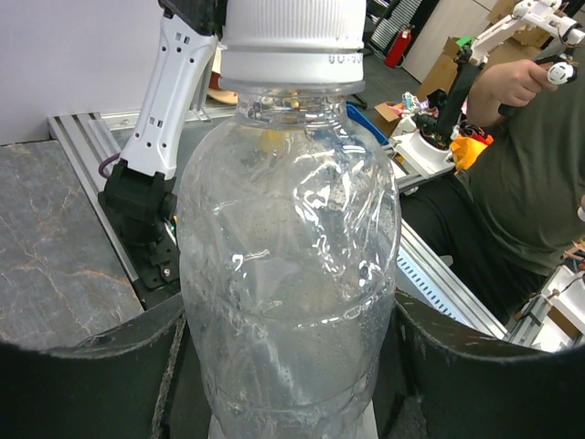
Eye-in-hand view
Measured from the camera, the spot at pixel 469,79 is 832 mm away.
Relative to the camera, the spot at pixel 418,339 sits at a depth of 77 mm.
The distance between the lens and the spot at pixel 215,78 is 848 mm.
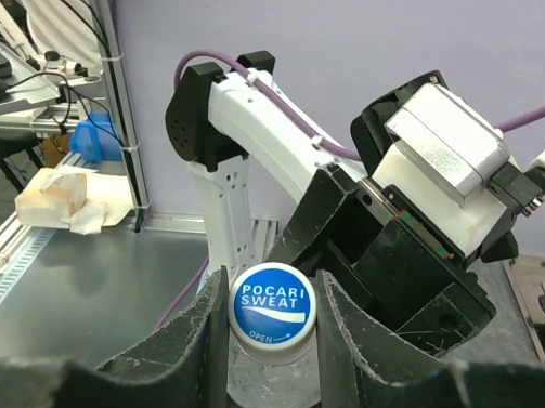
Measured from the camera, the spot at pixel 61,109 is 1319 mm away.
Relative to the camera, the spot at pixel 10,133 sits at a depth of 1552 mm.
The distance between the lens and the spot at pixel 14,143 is 1579 mm.
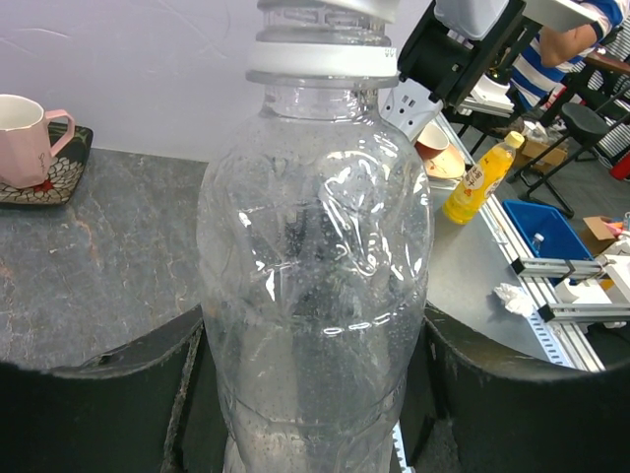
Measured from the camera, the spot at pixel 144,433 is 62 mm away.
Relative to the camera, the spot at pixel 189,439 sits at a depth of 83 mm.
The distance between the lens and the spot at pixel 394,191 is 77 mm.
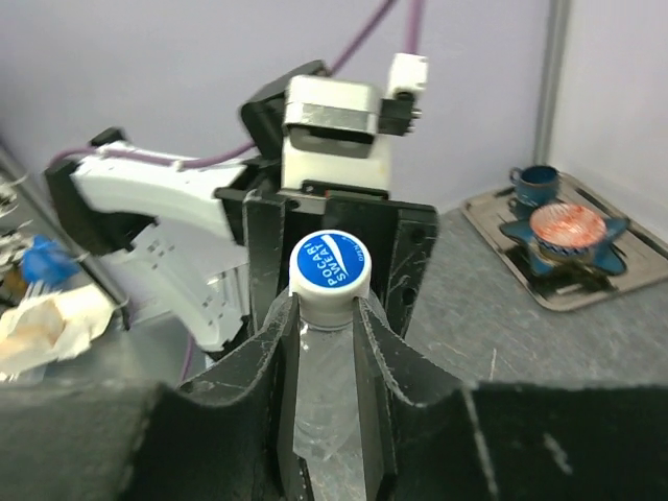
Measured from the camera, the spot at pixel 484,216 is 876 mm away.
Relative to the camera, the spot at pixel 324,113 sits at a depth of 179 mm.
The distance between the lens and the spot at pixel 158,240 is 506 mm.
